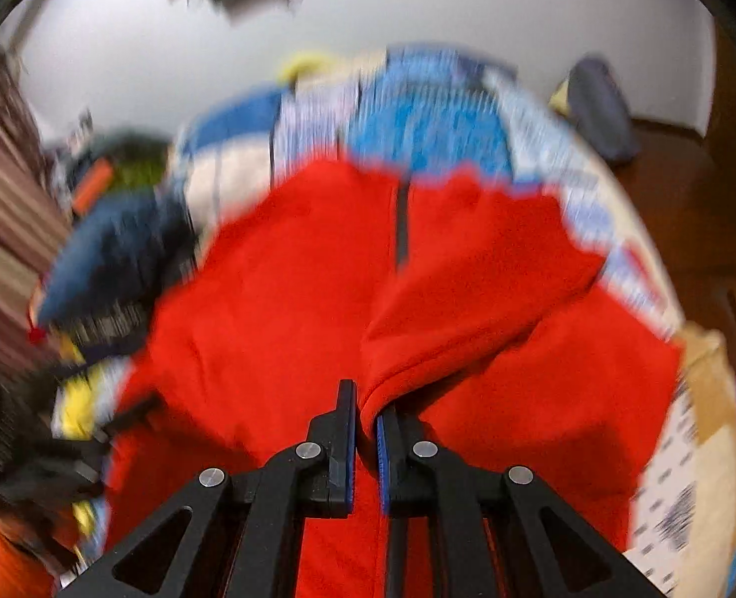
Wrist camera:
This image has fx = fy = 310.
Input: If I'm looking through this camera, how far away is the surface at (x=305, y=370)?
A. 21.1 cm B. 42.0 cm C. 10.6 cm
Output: A
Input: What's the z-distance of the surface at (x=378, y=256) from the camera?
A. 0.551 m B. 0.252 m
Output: B
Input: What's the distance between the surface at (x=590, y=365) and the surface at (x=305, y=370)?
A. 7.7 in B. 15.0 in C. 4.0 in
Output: A
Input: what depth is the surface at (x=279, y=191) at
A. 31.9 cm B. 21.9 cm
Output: A
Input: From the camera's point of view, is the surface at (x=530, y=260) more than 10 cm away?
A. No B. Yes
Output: B
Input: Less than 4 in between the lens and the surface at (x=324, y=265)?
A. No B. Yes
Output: A
